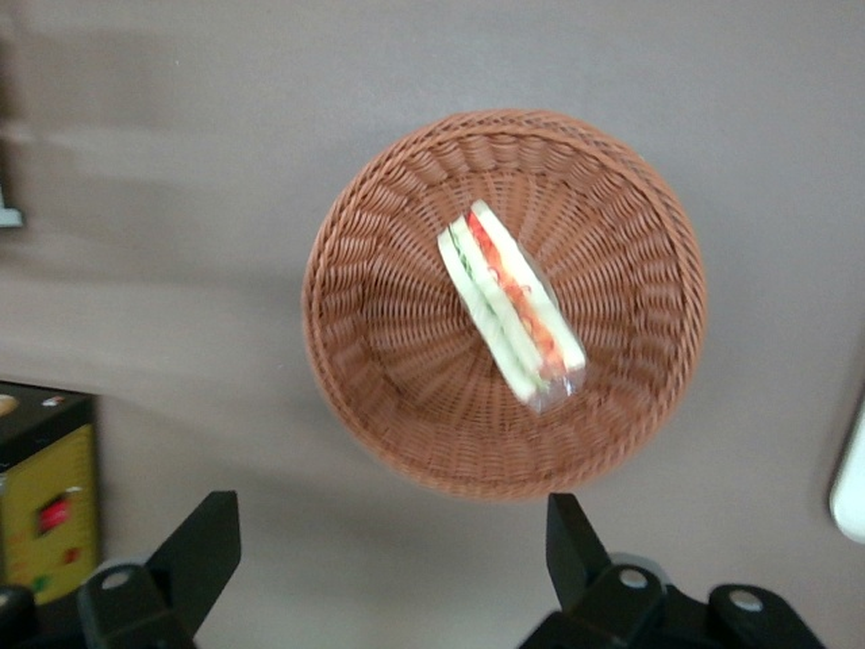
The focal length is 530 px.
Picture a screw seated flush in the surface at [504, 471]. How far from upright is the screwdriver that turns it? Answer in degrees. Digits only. 56
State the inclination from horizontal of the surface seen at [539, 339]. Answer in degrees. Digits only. 36
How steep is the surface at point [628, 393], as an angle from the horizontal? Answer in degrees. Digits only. 58
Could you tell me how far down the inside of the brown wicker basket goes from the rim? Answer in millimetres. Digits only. 45
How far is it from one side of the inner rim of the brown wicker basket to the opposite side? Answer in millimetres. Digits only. 274
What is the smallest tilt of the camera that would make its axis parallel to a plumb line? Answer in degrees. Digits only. 14
